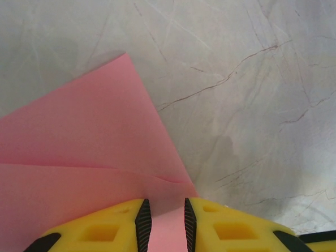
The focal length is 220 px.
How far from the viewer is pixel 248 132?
118 millimetres

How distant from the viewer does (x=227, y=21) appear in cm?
9.5

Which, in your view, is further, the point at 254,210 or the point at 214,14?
the point at 254,210

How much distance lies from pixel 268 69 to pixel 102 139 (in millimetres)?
91

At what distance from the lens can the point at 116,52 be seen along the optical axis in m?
0.07

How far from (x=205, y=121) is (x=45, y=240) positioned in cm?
7.3

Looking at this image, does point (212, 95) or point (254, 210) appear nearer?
point (212, 95)

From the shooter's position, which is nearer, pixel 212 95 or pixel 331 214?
pixel 212 95

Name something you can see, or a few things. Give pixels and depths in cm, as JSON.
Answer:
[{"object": "paper", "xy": [88, 142], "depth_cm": 7.3}]

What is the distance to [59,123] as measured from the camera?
0.07 metres

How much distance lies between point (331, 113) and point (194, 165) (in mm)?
127

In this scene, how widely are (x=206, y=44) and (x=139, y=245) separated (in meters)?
0.08

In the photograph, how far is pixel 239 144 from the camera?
4.59 inches

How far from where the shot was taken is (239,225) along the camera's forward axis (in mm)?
71

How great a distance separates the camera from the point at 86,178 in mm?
76

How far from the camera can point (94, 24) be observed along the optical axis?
68 millimetres

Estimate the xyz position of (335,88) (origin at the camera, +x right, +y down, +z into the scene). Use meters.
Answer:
(0.120, -0.027, 0.160)

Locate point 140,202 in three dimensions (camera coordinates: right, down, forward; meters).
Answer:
(-0.011, 0.029, 0.084)
